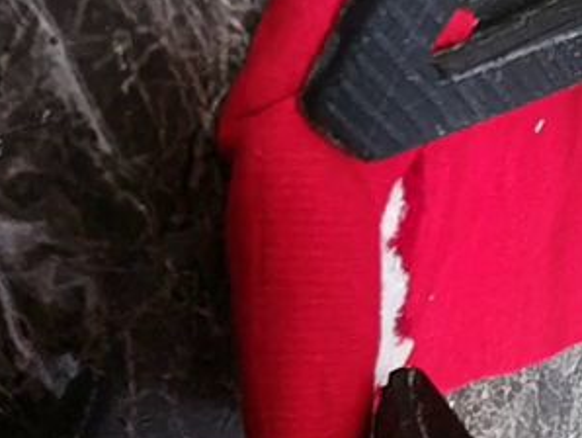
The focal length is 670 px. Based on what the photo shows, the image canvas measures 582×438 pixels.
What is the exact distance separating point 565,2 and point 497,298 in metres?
0.076

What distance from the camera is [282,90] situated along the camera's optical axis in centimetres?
8.4

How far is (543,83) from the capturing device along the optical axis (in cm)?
8.1

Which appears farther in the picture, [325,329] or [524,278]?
[524,278]

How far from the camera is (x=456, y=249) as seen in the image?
128 mm

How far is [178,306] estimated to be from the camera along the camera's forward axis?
3.92 inches

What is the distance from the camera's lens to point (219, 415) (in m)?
0.109

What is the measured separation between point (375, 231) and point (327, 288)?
12 mm

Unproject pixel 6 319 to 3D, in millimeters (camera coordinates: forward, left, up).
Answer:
(83, 38, -14)

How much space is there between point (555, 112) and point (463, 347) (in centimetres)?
5.4

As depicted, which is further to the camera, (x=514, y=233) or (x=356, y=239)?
(x=514, y=233)

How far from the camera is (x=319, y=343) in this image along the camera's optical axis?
93 mm

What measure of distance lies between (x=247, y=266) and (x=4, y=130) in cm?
3.7

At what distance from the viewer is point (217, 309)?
104 millimetres

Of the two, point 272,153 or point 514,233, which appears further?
point 514,233

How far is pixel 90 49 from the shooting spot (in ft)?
0.271

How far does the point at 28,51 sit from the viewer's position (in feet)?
0.255

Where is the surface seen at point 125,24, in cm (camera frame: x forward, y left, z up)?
(8.5, 2.2, 2.6)

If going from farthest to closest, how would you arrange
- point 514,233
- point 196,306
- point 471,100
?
1. point 514,233
2. point 196,306
3. point 471,100

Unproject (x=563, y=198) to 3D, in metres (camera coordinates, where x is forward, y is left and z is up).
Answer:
(0.149, -0.064, 0.004)

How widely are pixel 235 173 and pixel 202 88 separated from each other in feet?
0.048

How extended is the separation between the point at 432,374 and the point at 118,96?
85mm

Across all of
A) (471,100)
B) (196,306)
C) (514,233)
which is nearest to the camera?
(471,100)
